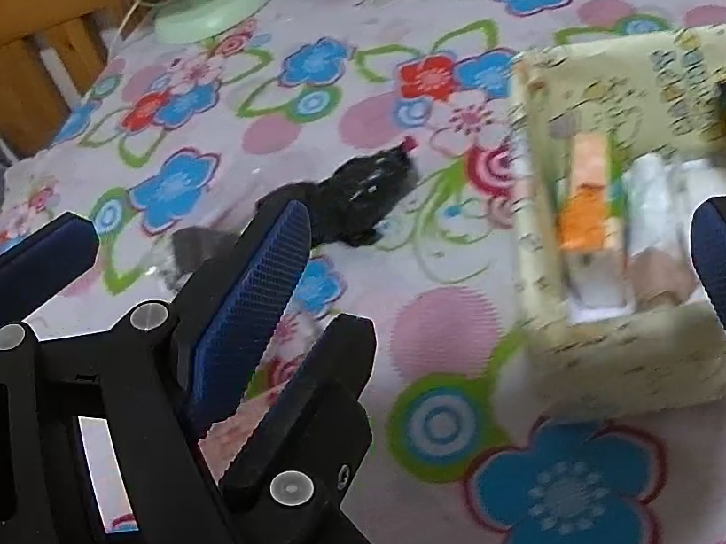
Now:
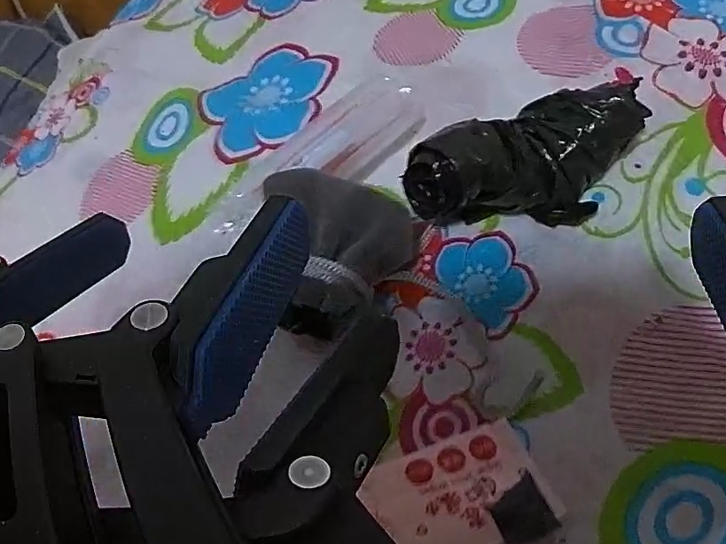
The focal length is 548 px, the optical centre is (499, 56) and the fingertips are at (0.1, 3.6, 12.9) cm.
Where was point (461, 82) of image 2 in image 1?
[299, 162]
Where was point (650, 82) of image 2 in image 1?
[426, 144]
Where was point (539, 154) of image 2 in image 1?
[334, 200]
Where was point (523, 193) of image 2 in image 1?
[325, 227]
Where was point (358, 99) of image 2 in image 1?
[232, 181]
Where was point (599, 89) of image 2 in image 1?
[380, 153]
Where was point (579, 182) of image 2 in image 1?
[370, 216]
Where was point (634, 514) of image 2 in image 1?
[407, 423]
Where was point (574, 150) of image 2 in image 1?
[359, 195]
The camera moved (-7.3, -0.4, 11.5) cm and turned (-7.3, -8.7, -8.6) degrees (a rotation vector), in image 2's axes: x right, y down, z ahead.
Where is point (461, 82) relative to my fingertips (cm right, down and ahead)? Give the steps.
Match in image 1: (299, 162)
Lens distortion: too large to triangulate
Estimated depth ≈ 28.3 cm
Right of the camera = (x - centre x) · depth / focal length = (461 - 499) · 28.3 / 548 = -2.0 cm
Down from the camera = (y - centre y) · depth / focal length = (82 - 56) · 28.3 / 548 = 1.3 cm
From the fingertips = (right, down, depth) - fingertips = (-2.0, 1.3, 28.3) - (0.1, 3.6, 12.9) = (-2.1, -2.3, 15.4) cm
Between the fingers? no
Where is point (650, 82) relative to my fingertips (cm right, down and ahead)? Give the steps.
Match in image 1: (426, 144)
Lens distortion: small
With the camera's turn undone = (426, 144) rotated by (7.3, 8.7, 8.6) degrees = (503, 68)
Shift in x = 503 - 650 = -147 px
Pixels from centre = 503 - 499 = 4 px
Depth = (focal length · move right - pixels from centre · move ahead) / shift = (548 · (-7.3) - 4 · 11.5) / (-147) = (-4000.4 - 46) / (-147) = -4046.4 / (-147) = 27.5 cm
Right of the camera ≈ 7.8 cm
Down from the camera ≈ 1.4 cm
From the fingertips = (right, down, depth) - fingertips = (7.8, 1.4, 27.5) - (0.1, 3.6, 12.9) = (7.7, -2.2, 14.6) cm
Between the fingers? no
